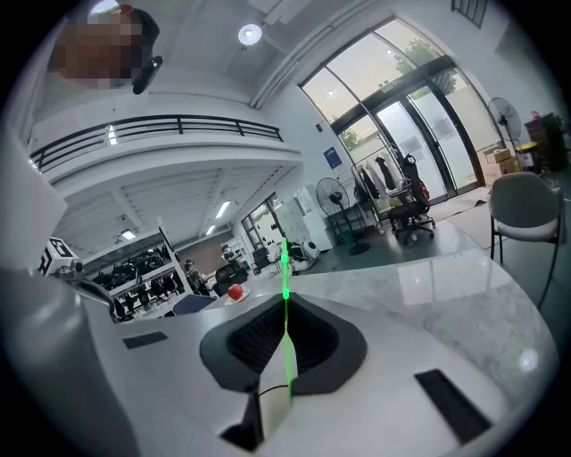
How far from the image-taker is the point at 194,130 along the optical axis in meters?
1.881

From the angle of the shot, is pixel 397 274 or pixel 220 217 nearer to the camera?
pixel 397 274

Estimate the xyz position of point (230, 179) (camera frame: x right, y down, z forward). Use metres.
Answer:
(-1.327, -1.120, 3.012)

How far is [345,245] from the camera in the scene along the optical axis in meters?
2.786

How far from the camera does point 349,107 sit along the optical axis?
2.328 metres

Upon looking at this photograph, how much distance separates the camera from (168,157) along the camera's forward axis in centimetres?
135.2

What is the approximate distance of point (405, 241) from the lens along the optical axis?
5.051 feet

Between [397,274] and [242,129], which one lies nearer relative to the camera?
[397,274]

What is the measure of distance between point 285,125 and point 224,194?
256.4cm

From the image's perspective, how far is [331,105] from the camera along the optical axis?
253.9 cm

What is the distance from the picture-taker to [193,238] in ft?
14.353

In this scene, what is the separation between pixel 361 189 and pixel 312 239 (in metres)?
1.602

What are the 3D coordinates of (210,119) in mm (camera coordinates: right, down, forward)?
(-1547, -2192, 2106)

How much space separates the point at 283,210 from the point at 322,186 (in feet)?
4.690

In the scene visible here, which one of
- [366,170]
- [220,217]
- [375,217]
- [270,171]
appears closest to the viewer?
[366,170]

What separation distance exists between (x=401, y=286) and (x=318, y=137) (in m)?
3.517

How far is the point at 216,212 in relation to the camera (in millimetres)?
3732

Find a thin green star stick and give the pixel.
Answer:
[285,303]
